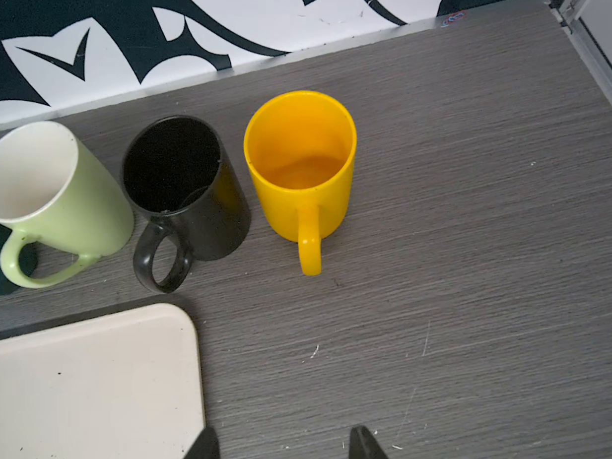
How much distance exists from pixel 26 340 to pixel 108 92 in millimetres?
300

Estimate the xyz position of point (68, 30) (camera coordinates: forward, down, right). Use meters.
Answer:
(0.362, -0.204, -0.261)

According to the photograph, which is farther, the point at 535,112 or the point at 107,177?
the point at 535,112

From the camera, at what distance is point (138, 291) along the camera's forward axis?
30.8cm

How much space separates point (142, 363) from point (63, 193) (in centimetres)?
14.6

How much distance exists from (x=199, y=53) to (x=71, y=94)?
17.4 cm

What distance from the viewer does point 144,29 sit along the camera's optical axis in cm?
37.9

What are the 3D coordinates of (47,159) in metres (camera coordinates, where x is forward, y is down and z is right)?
(0.272, -0.055, -0.219)

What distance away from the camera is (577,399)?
0.258 meters

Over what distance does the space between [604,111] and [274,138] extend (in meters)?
0.331

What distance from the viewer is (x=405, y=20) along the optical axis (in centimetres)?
44.3

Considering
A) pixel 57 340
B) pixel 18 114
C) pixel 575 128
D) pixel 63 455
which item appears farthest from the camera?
pixel 18 114

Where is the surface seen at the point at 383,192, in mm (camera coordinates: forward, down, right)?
(336, -33, 74)

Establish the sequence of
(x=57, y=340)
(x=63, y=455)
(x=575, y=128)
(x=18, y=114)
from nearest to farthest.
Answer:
(x=63, y=455) < (x=57, y=340) < (x=575, y=128) < (x=18, y=114)

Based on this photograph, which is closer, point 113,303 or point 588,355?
point 588,355

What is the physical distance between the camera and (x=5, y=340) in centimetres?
28.0

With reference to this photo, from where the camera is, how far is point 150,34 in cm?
38.6

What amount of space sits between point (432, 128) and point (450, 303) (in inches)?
6.81

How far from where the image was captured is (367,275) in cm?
30.3

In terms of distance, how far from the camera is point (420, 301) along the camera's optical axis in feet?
0.958

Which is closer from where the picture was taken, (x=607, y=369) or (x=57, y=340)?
(x=607, y=369)

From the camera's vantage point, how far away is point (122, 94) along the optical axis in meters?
0.433

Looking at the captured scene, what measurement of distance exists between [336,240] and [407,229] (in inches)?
2.62
